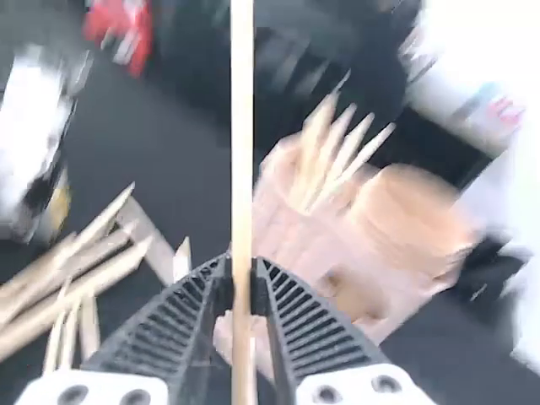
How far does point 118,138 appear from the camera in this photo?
46.4 cm

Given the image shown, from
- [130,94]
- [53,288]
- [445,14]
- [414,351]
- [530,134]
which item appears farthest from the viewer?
[445,14]

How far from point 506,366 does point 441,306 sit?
0.085m

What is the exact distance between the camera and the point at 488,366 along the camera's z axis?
1.311 feet

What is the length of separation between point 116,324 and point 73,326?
29 millimetres

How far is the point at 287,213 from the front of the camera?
0.918 ft

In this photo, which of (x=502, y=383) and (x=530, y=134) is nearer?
(x=502, y=383)

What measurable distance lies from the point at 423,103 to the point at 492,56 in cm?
24.0

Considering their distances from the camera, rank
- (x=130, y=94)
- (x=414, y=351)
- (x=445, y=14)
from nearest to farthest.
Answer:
(x=414, y=351) → (x=130, y=94) → (x=445, y=14)

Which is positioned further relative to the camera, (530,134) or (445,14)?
(445,14)

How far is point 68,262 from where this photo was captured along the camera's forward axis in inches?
12.58

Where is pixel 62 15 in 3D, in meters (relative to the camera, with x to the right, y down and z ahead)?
(-0.350, -0.313, 0.662)

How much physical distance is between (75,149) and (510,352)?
533 mm

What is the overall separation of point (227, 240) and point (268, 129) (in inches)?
15.40

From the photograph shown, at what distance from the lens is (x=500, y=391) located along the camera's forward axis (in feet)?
1.249

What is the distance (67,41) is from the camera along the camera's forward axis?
1.960 ft

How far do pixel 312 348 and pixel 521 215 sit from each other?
1.079m

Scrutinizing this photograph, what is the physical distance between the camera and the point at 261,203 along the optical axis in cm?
28.7

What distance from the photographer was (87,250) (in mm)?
335

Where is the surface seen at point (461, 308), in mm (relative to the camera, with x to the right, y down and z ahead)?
(232, 131, 455)

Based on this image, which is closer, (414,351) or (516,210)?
(414,351)

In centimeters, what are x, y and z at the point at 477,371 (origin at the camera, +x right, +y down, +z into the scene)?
(21.6, 17.7, 38.9)

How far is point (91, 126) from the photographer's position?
1.517 feet
